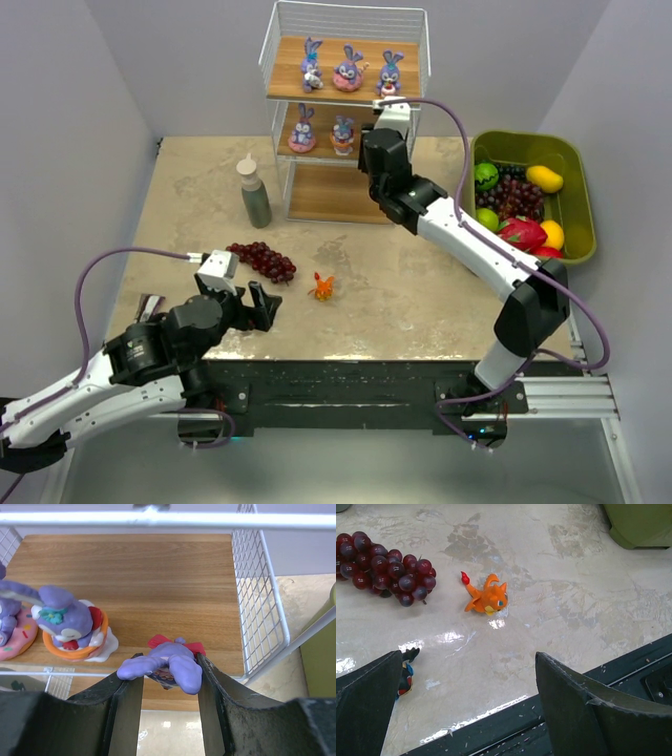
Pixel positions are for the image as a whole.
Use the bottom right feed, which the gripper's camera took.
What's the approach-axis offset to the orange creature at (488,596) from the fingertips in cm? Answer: Roughly 16.7 cm.
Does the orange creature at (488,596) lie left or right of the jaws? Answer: Right.
